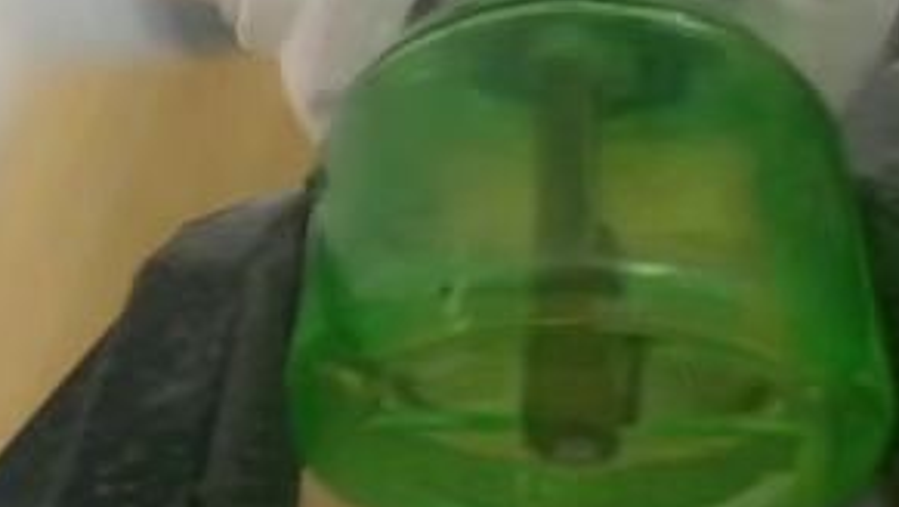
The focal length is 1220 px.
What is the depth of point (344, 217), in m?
0.08
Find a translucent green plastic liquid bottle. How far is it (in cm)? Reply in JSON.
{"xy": [585, 338], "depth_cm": 7.5}
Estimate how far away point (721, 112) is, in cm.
8.4
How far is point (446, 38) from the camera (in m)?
0.09
